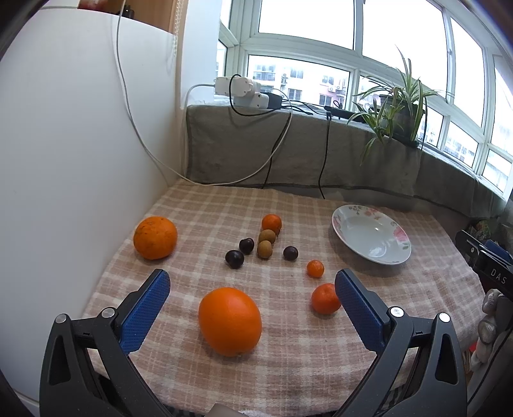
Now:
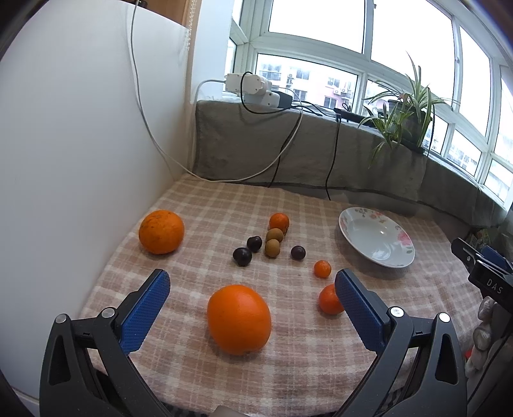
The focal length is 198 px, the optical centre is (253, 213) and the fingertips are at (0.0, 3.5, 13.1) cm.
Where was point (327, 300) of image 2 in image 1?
[320, 300]
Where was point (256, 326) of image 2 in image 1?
[247, 327]
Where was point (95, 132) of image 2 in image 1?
[86, 144]
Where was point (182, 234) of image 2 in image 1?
[175, 239]
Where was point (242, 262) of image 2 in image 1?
[234, 265]
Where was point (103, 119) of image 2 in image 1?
[94, 130]
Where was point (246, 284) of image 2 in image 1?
[239, 286]
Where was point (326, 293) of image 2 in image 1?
[319, 293]
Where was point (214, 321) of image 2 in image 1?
[205, 323]
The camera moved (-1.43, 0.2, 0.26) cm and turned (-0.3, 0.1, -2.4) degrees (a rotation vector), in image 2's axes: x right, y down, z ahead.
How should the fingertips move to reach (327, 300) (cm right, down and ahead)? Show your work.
In image 1: (320, 300)
Lens distortion: too large to triangulate
Depth ≈ 21.1 cm
Right of the camera ≈ 9.1 cm
Down from the camera ≈ 10.6 cm
Offset = (right, down, depth) − fingertips = (9.1, 10.6, 21.1) − (0.0, 3.5, 13.1) = (9.1, 7.1, 8.0) cm
Would closing now pinch that exact spot? no
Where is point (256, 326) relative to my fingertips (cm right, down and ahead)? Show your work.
In image 1: (247, 327)
Lens distortion: too large to triangulate
Depth ≈ 15.5 cm
Right of the camera ≈ 0.3 cm
Down from the camera ≈ 10.0 cm
Offset = (right, down, depth) − fingertips = (0.3, 10.0, 15.5) − (0.0, 3.5, 13.1) = (0.3, 6.5, 2.4) cm
Would closing now pinch that exact spot? no
